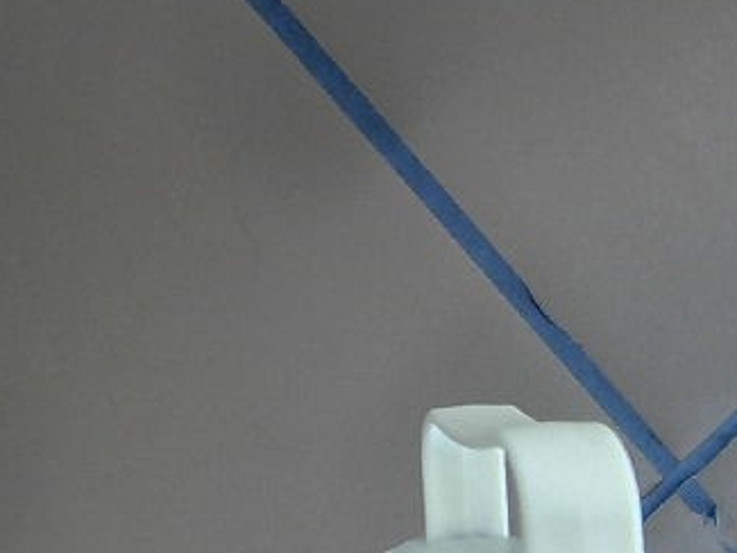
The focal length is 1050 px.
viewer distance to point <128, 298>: 405 mm
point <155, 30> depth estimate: 395 mm
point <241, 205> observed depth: 410 mm
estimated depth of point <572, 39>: 430 mm
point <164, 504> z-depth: 418 mm
